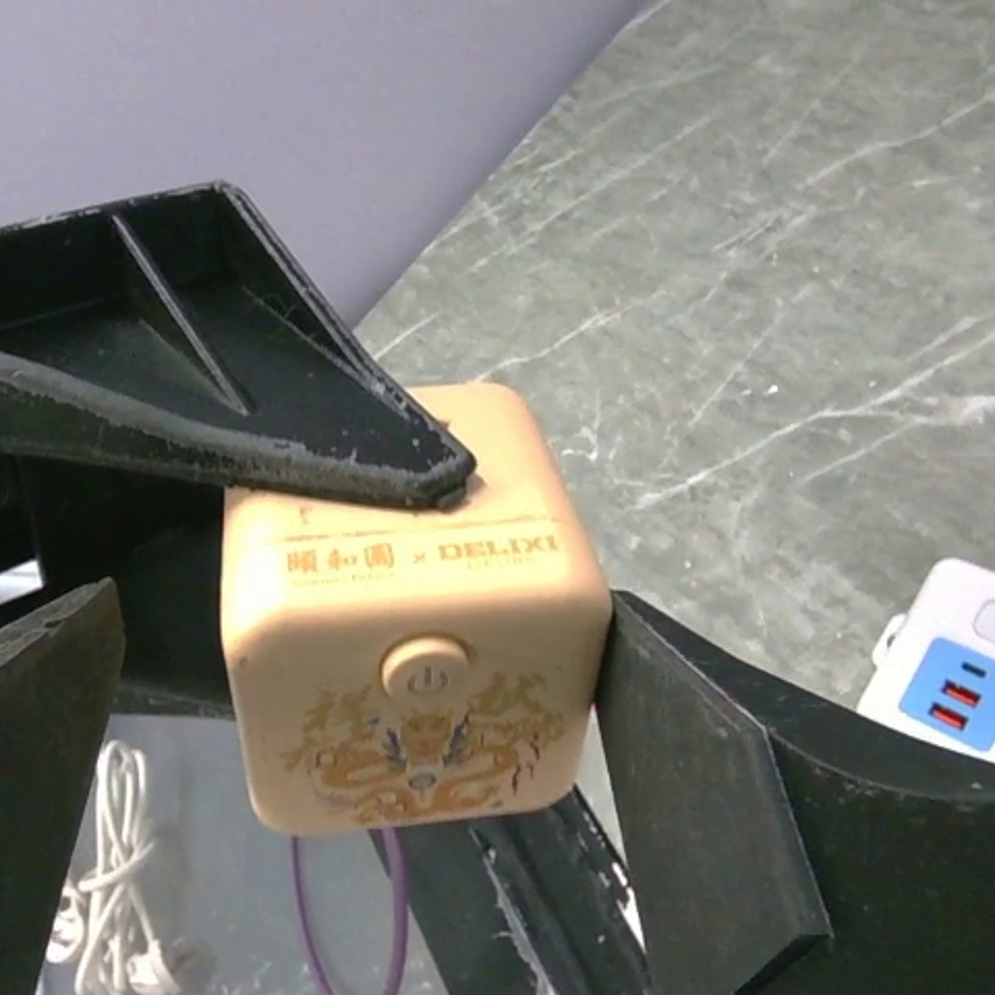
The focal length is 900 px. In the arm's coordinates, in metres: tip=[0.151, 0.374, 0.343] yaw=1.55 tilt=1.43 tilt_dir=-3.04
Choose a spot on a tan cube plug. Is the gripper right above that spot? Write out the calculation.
Tan cube plug: pixel (415, 620)
Where the gripper would land: (356, 606)
Gap right in the picture ~ 0.024 m
Gap up in the picture ~ -0.012 m
Picture right, in the arm's axes = (cos(yaw), sin(yaw)) = (cos(1.55), sin(1.55)) = (0.021, 1.000)
Picture up, in the arm's axes = (-sin(yaw), cos(yaw)) = (-1.000, 0.021)
Move = gap right * picture right + gap up * picture up = 0.024 * (0.021, 1.000) + (-0.012) * (-1.000, 0.021) = (0.013, 0.024) m
Target = tip + move = (0.151, 0.374) + (0.013, 0.024) = (0.164, 0.398) m
Distance to move = sqrt(0.013**2 + 0.024**2) = 0.027 m
Lined up (within 0.02 m)? 0.027 >= 0.02, so no
